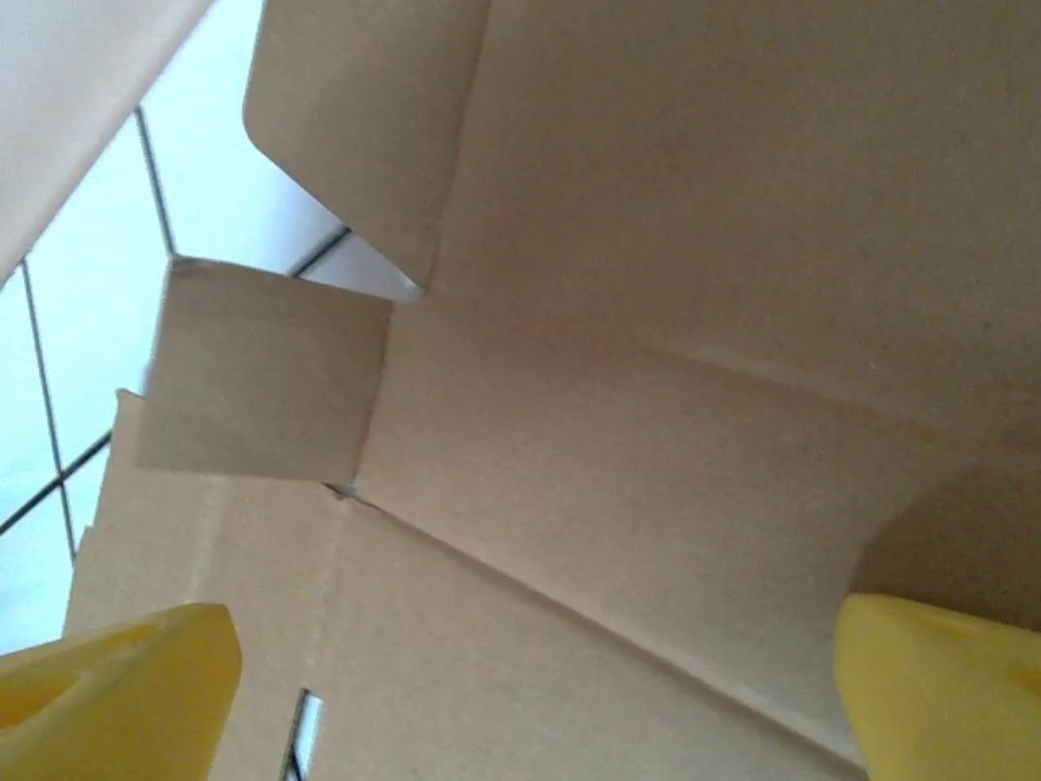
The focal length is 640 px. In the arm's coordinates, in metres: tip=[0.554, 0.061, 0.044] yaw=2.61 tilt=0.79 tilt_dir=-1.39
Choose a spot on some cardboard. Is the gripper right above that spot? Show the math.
Cardboard: at (721, 244)
Going straight down, the gripper lands at: (621, 599)
Gap right in the image ≈ 0.022 m
Gap up in the image ≈ 0.062 m
Image right, in the arm's axes = (cos(yaw), sin(yaw)) = (cos(2.61), sin(2.61)) = (-0.862, 0.507)
Image up, in the arm's axes = (-sin(yaw), cos(yaw)) = (-0.507, -0.862)
Move = gap right × image right + gap up × image up = 0.022 × (-0.862, 0.507) + 0.062 × (-0.507, -0.862) = (-0.050, -0.042) m
New position = tip + move = (0.554, 0.061) + (-0.050, -0.042) = (0.504, 0.019) m
Length of the move = √((-0.050)² + (-0.042)²) = 0.065 m
Lined up (within 0.02 m)? 0.065 ≥ 0.02, so no
